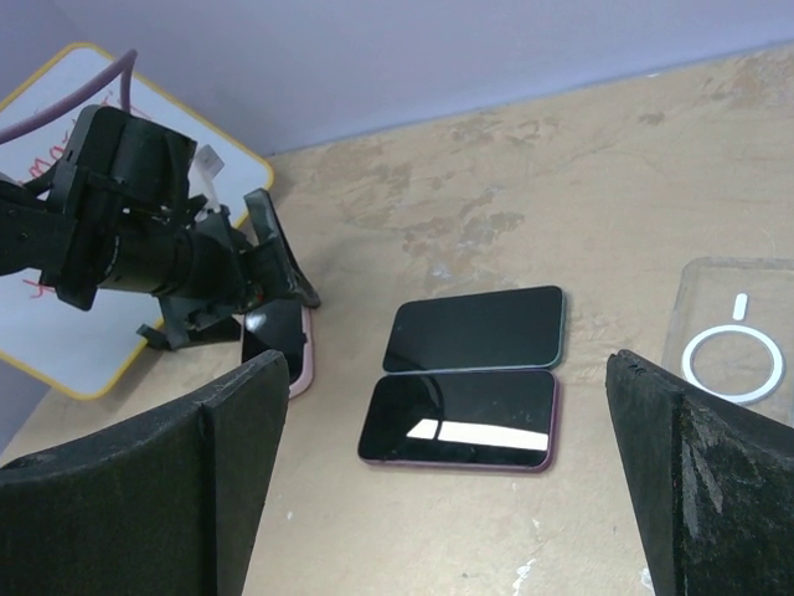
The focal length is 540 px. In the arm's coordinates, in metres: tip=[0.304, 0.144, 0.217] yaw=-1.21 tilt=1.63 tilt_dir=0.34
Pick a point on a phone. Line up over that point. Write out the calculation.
Phone: pixel (448, 419)
Spot straight below the gripper: (617, 567)
Gap right in the picture ≈ -0.095 m
Gap up in the picture ≈ 0.108 m
Picture right, in the arm's axes = (cos(yaw), sin(yaw)) = (cos(-1.21), sin(-1.21)) = (0.353, -0.936)
Picture up, in the arm's axes = (-sin(yaw), cos(yaw)) = (0.936, 0.353)
Move = gap right × picture right + gap up × picture up = -0.095 × (0.353, -0.936) + 0.108 × (0.936, 0.353) = (0.068, 0.127) m
Target = tip + move = (0.304, 0.144) + (0.068, 0.127) = (0.372, 0.271) m
Length of the move = √(0.068² + 0.127²) = 0.144 m
Lined up before the move (within 0.02 m)? 0.144 ≥ 0.02, so no
